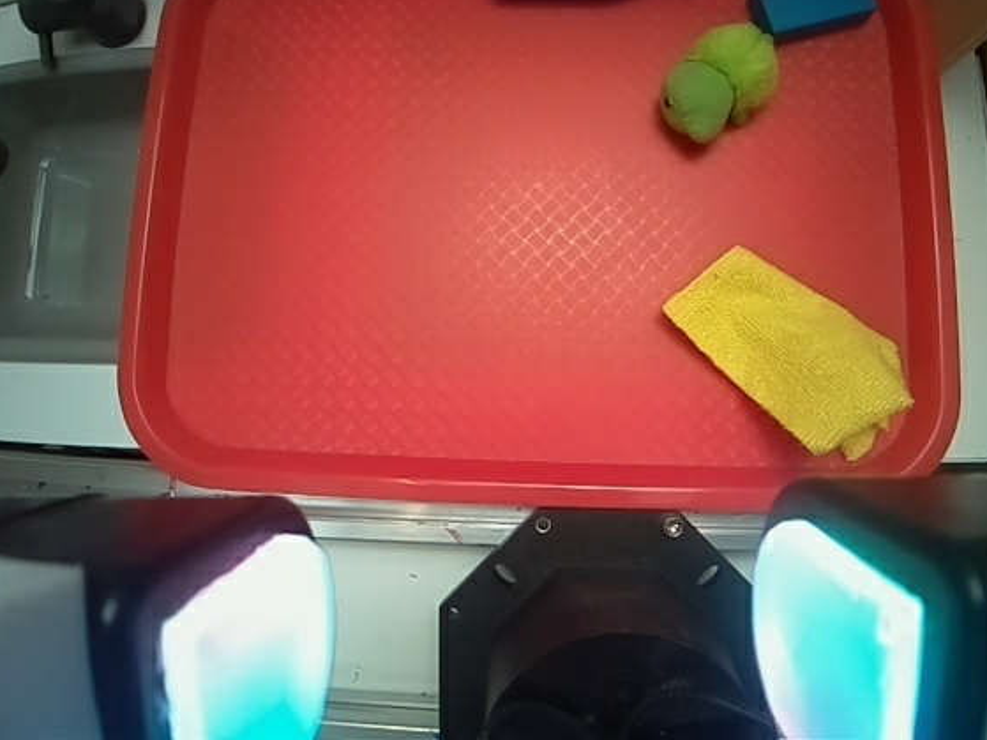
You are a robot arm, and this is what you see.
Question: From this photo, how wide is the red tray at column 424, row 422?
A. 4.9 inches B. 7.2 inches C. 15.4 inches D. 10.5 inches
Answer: D

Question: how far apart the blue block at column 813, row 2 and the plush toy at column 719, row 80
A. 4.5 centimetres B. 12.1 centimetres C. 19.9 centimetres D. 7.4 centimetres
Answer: D

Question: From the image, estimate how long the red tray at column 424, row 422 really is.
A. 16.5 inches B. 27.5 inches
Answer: A

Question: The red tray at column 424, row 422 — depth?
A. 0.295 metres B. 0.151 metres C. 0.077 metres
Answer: A

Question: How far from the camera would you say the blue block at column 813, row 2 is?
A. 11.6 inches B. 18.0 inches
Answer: A

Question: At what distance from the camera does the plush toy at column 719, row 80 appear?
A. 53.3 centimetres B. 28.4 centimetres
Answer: B

